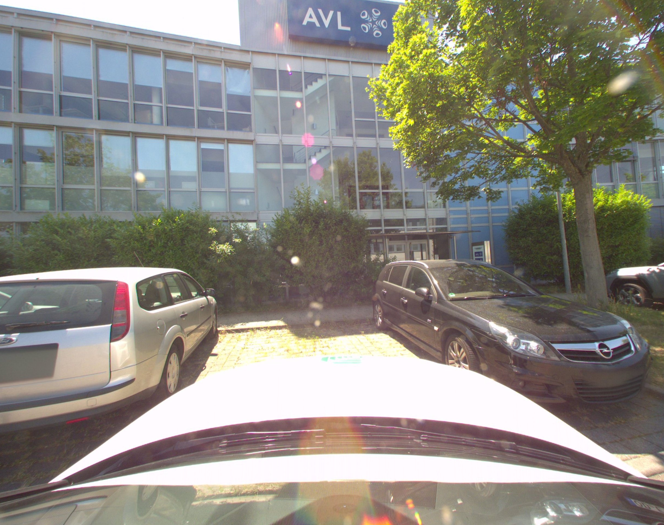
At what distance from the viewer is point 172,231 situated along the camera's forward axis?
763cm

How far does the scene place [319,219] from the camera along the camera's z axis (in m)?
8.57

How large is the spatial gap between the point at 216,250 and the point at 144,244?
200 centimetres

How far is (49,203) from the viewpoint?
34.0 feet

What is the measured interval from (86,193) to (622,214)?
20.3 metres

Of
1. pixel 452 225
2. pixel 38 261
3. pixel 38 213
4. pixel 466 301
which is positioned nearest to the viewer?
pixel 466 301

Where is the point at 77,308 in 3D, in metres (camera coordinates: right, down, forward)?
(-2.64, 0.47, 2.84)

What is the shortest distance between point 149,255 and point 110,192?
5831mm

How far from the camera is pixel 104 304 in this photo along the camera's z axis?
250 centimetres

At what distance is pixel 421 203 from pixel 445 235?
3.42 m

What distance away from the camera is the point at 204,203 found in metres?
11.7

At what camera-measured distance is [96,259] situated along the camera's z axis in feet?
25.5

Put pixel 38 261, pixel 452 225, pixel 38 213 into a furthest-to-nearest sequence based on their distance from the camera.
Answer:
pixel 452 225 > pixel 38 213 > pixel 38 261

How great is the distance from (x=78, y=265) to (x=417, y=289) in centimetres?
896

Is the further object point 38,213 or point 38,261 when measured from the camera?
point 38,213

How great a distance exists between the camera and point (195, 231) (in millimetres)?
7764

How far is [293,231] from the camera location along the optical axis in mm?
8392

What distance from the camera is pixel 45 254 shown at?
287 inches

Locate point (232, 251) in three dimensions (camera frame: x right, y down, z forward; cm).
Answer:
(-275, -31, 739)

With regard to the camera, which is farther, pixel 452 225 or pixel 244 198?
pixel 452 225

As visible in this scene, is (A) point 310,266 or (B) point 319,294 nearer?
(A) point 310,266

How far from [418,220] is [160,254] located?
11.8 meters

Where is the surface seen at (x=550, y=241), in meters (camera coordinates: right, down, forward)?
(8.41, -0.81, 9.92)
